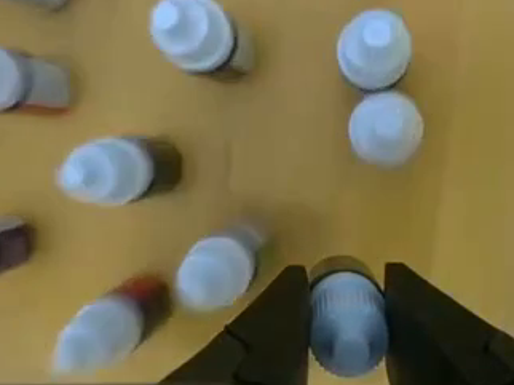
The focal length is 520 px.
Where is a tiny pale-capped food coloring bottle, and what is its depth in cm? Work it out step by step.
Position in the image: (197, 37)
Edge pixels: (175, 65), (227, 13)
Size in pixels = sqrt((227 - 175)^2 + (65 - 13)^2) = 74 px
Physical size ≈ 1.8 cm
Distance from the camera = focal length * physical size / size in pixels = 520 * 1.8 / 74 = 12.6 cm
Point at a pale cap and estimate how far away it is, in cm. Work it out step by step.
Position in the image: (347, 313)
Edge pixels: (349, 272), (349, 377)
Size in pixels = 377 - 272 = 105 px
Physical size ≈ 1.9 cm
Distance from the camera = focal length * physical size / size in pixels = 520 * 1.9 / 105 = 9.4 cm
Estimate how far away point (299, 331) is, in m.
0.075
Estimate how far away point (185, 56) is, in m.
0.127
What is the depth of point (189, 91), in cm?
16.2
